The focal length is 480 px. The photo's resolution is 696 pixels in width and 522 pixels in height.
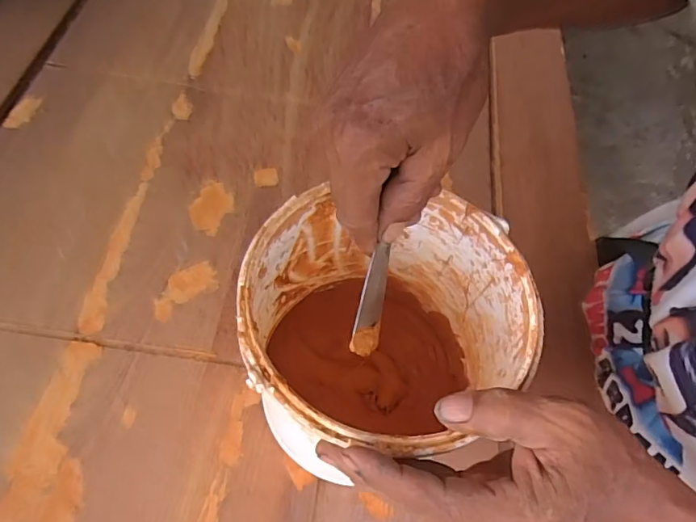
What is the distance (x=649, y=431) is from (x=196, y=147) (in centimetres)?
53.8

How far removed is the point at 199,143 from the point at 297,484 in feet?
1.316

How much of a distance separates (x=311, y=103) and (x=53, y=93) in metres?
0.325

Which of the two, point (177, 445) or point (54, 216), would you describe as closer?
point (177, 445)

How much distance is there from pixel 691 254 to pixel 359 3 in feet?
2.151

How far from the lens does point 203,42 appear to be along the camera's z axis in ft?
2.239

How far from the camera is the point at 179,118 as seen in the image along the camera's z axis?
609 mm

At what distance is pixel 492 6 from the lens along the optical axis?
0.765 feet

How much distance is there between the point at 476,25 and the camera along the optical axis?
0.735ft

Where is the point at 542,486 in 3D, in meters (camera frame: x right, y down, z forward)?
(0.092, 0.107, 0.230)

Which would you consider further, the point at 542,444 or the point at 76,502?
the point at 76,502

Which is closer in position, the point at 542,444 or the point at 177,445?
the point at 542,444

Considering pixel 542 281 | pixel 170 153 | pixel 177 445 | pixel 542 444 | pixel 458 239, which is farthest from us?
pixel 170 153

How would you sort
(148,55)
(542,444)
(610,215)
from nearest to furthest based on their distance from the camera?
(542,444) < (148,55) < (610,215)

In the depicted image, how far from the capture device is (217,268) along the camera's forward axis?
50.3cm

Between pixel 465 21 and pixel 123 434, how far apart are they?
409 millimetres

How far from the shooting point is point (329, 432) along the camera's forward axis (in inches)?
9.97

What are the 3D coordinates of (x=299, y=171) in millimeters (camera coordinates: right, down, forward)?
(-58, -108, 586)

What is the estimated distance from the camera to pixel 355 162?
23.6 cm

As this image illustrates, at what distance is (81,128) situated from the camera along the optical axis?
593 mm

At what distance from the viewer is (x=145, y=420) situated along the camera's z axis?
425 millimetres

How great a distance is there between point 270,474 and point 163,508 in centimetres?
8.8

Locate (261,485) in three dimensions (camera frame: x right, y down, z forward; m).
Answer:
(-0.072, 0.186, 0.403)
